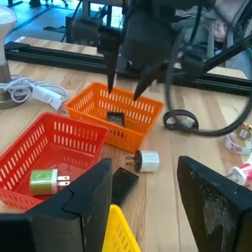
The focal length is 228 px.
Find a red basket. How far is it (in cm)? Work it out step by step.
Location: (13, 164)
Opposite edges: (4, 203), (84, 122)
Size in pixels = √((84 - 4)² + (203 - 122)²) = 114 px
True size ≈ 15.5 cm
Distance from the camera = focal length × true size / size in pixels = 228 × 15.5 / 114 = 31.0 cm
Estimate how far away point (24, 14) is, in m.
3.47
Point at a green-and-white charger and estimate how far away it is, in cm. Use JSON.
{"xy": [45, 183], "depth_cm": 29.5}
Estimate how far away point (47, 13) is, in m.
3.60
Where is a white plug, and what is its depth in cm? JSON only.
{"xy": [146, 161], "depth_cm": 35.2}
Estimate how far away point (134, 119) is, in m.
0.46
